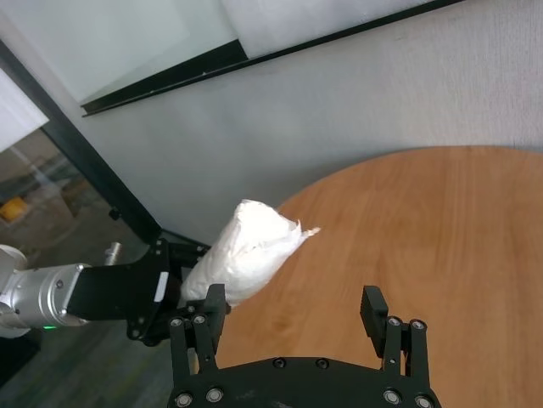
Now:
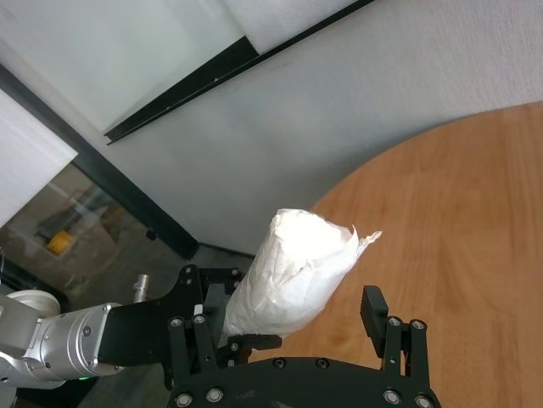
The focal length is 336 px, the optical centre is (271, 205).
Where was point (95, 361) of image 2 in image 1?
[63, 312]
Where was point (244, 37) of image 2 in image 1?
[237, 40]
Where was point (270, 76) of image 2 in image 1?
[255, 80]
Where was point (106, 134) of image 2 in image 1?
[83, 106]
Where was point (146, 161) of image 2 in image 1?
[120, 139]
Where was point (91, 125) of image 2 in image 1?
[68, 94]
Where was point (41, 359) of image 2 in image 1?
[11, 305]
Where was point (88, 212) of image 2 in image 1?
[49, 181]
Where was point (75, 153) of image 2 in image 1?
[46, 119]
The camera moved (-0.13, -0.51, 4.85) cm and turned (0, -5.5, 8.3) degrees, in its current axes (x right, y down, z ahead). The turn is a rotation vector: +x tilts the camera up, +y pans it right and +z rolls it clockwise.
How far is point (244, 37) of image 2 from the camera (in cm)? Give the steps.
In image 1: (237, 40)
Lens distortion: small
Corrected for the turn = (237, 40) rotated by (0, 5.5, -8.3) degrees = (246, 46)
Shift in y = 46 - 37 = 9 px, too small to triangulate
Depth ~ 67.5 cm
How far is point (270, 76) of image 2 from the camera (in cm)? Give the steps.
In image 1: (255, 80)
Lens distortion: small
Corrected for the turn = (255, 80) rotated by (0, 5.5, -8.3) degrees = (269, 82)
Shift in y = 82 - 76 = 6 px, too small to triangulate
Depth ~ 74.3 cm
